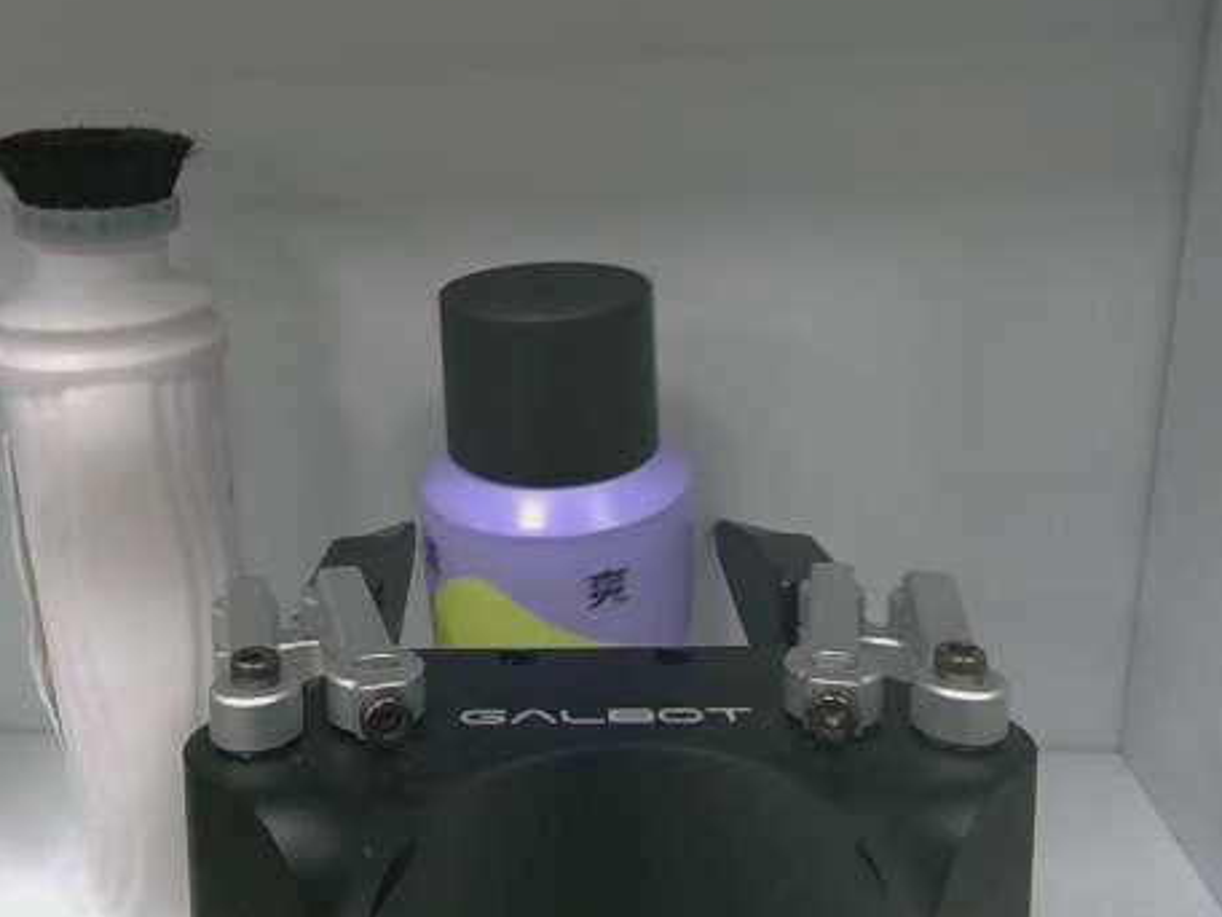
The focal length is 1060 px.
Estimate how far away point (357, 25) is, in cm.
21.6
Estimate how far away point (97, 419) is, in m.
0.175
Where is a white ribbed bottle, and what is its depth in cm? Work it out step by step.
Position in the image: (111, 542)
Edge pixels: (19, 546), (231, 512)
Size in pixels = √((231 - 19)² + (546 - 512)²) = 215 px
Real size ≈ 3.7 cm
Depth = focal length × real size / size in pixels = 1060 × 3.7 / 215 = 18.2 cm
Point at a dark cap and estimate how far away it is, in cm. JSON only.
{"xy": [558, 459], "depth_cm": 16.7}
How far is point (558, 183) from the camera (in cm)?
22.0
